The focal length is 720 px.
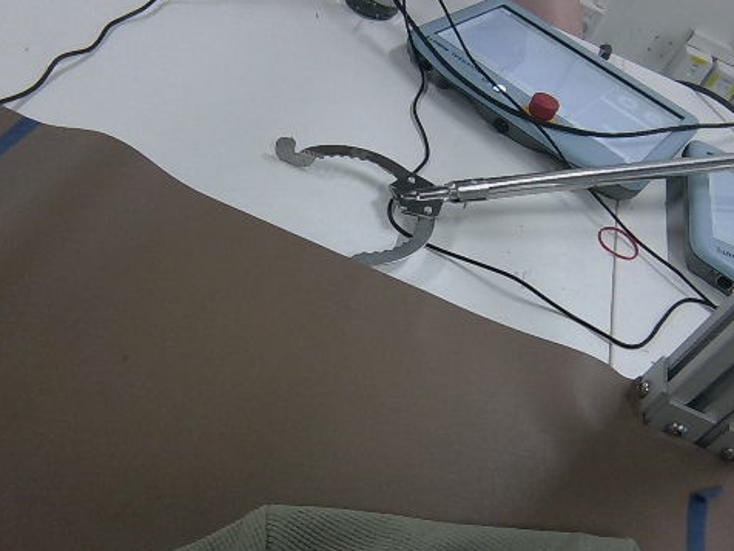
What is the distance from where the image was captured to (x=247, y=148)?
597 mm

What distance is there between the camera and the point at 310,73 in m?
0.70

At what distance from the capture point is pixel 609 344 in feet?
1.89

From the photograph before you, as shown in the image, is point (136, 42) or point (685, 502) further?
point (136, 42)

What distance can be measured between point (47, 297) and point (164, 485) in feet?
0.34

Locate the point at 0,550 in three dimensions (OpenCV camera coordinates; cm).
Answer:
(-12.7, 9.5, 24.9)

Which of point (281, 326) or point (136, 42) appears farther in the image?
point (136, 42)

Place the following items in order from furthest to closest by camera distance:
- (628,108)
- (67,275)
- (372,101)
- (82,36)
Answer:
(628,108)
(372,101)
(82,36)
(67,275)

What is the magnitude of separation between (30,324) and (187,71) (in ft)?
1.28

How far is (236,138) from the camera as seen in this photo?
60.2 centimetres

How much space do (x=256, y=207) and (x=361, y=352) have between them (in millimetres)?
232

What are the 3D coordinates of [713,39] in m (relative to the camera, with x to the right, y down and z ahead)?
(1.021, -0.696, 2.101)

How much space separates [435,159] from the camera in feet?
2.20

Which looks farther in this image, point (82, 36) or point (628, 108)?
point (628, 108)

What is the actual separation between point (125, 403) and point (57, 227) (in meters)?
0.10

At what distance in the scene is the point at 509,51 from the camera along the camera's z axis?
81.1 centimetres

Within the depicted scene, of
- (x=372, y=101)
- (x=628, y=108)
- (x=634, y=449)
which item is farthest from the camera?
(x=628, y=108)

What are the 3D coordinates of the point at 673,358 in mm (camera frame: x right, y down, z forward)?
(160, 44, 373)

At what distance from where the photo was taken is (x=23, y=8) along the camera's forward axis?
2.074ft

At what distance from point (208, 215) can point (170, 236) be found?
27 mm

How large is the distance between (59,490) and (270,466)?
81mm

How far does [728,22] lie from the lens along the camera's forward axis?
6.745 ft

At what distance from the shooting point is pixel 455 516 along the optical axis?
311 millimetres
